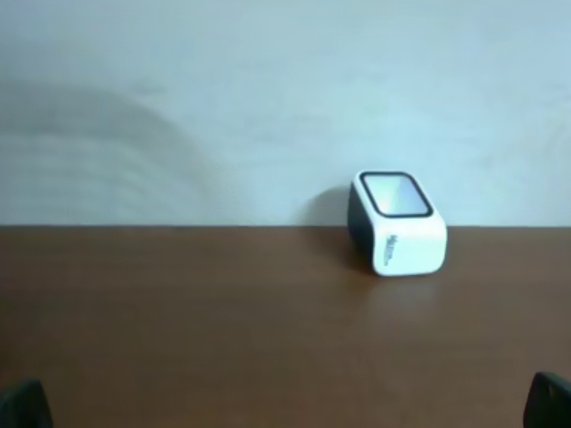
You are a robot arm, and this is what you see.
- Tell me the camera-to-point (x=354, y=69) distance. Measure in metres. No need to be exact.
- 0.61 m
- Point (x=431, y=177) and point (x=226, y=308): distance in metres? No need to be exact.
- 0.37 m
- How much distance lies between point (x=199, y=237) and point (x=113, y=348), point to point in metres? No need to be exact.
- 0.23 m
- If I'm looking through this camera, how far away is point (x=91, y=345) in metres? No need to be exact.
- 0.40 m
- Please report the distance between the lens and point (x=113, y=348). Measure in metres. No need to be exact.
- 0.40 m
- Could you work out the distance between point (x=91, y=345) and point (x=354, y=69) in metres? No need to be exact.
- 0.44 m
